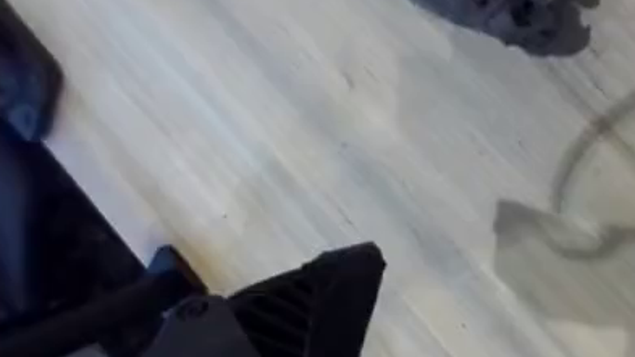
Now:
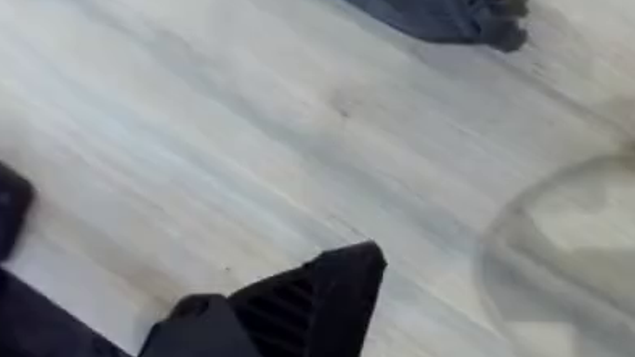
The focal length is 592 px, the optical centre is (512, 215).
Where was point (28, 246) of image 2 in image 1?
[60, 129]
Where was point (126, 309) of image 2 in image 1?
[140, 220]
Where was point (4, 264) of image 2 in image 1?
[43, 139]
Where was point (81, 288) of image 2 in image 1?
[103, 187]
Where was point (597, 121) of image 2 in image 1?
out of view
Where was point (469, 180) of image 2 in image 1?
[480, 207]
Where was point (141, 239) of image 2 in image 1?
[151, 158]
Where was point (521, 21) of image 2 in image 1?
[584, 16]
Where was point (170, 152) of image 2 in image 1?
[176, 73]
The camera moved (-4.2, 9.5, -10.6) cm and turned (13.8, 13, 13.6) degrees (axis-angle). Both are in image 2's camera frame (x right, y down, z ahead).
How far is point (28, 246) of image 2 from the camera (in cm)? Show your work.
Match in image 1: (60, 129)
Lens distortion: small
Corrected for the turn = (60, 129) rotated by (-13.8, -13, -13.6) degrees = (-206, 425)
Disparity in x = -206 - 28 = -234 px
Pixels from centre = -206 - 512 = -718 px
Depth = (focal length * move right - pixels from centre * move ahead) / disparity = (592 * (-4.2) - (-718) * (-10.6)) / (-234) = (-2486.4 - 7610.8) / (-234) = -10097.2 / (-234) = 43.2 cm
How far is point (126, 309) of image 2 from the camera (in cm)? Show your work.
Match in image 1: (140, 220)
Lens distortion: small
Corrected for the turn = (140, 220) rotated by (-13.8, -13, -13.6) degrees = (-78, 513)
Disparity in x = -78 - 126 = -204 px
Pixels from centre = -78 - 512 = -590 px
Depth = (focal length * move right - pixels from centre * move ahead) / disparity = (592 * (-4.2) - (-590) * (-10.6)) / (-204) = (-2486.4 - 6254) / (-204) = -8740.4 / (-204) = 42.8 cm
